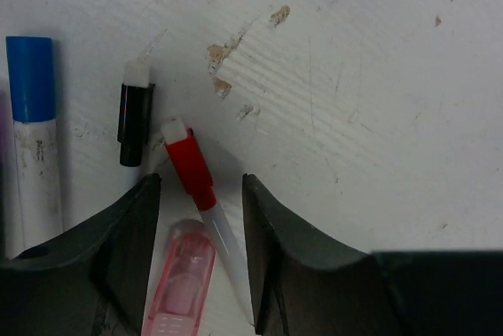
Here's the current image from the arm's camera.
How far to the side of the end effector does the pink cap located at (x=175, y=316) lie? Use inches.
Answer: 0.6 left
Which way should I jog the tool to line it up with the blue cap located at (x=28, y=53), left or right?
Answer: left
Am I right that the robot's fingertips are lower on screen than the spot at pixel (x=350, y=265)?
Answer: no
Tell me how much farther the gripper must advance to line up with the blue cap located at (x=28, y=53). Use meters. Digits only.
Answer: 0.020
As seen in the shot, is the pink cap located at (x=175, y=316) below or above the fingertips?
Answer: below
